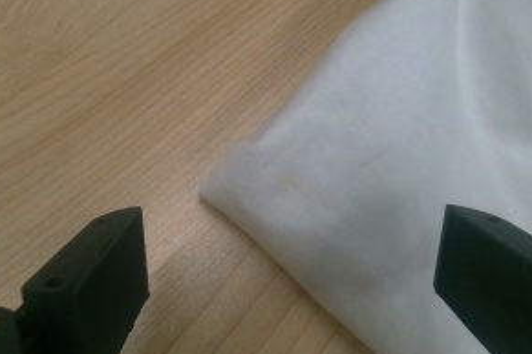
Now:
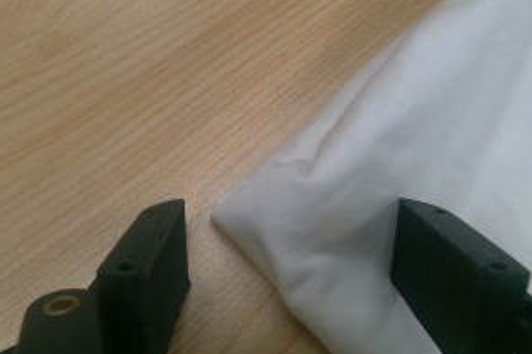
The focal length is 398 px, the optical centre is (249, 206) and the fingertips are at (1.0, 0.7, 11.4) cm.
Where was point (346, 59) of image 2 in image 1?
[306, 55]
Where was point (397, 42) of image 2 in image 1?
[339, 39]
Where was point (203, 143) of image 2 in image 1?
[188, 132]
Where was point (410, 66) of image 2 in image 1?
[350, 58]
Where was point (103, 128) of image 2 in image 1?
[105, 122]
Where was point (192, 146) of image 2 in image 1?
[180, 135]
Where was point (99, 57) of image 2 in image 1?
[98, 62]
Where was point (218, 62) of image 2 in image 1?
[198, 62]
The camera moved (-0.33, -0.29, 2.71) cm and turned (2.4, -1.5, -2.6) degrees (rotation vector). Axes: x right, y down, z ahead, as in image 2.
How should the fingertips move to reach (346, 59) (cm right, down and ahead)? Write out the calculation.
Same point in image 1: (306, 55)
Lens distortion: small
Without the rotation = (306, 55) rotated by (-2.4, 1.5, 2.6) degrees = (322, 76)
Shift in x = 322 - 346 = -24 px
Pixels from centre = 322 - 249 = 73 px
Depth = (focal length × move right - pixels from centre × move ahead) / shift = (398 × (-0.33) - 73 × 2.71) / (-24) = (-131.34 - 197.83) / (-24) = -329.17 / (-24) = 13.7 cm
Right of the camera = (x - centre x) × depth / focal length = (346 - 249) × 13.7 / 398 = 3.3 cm
Down from the camera = (y - centre y) × depth / focal length = (59 - 206) × 13.7 / 398 = -5.1 cm
From the fingertips = (right, down, depth) - fingertips = (3.3, -5.1, 13.7) - (1.0, 0.7, 11.4) = (2.3, -5.8, 2.3) cm
Is that point where the fingertips would close? no
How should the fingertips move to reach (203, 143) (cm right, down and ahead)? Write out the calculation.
Same point in image 1: (188, 132)
Lens distortion: small
Without the rotation = (188, 132) rotated by (-2.4, 1.5, 2.6) degrees = (202, 147)
Shift in y = 147 - 143 = 4 px, too small to triangulate
Depth by eye ≈ 12.1 cm
Right of the camera = (x - centre x) × depth / focal length = (203 - 249) × 12.1 / 398 = -1.4 cm
Down from the camera = (y - centre y) × depth / focal length = (143 - 206) × 12.1 / 398 = -1.9 cm
From the fingertips = (right, down, depth) - fingertips = (-1.4, -1.9, 12.1) - (1.0, 0.7, 11.4) = (-2.4, -2.6, 0.7) cm
Is that point where the fingertips would close? no
